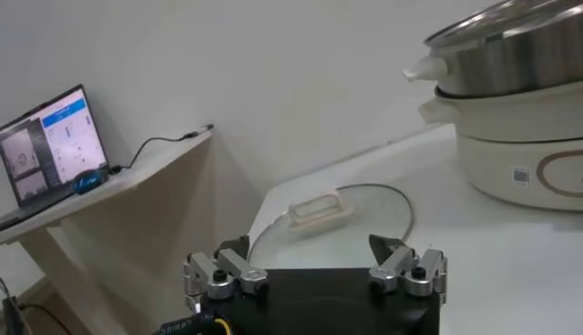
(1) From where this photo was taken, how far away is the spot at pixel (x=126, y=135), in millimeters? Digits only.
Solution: 829
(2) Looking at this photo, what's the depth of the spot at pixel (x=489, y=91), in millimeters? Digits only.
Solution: 306
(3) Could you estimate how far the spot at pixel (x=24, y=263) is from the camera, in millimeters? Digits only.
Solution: 975
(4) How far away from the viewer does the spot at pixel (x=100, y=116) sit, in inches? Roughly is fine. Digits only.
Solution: 32
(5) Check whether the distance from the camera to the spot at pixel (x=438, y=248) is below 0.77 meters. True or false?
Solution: true
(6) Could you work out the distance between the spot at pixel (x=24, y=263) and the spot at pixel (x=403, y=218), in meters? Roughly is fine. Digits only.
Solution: 1.20
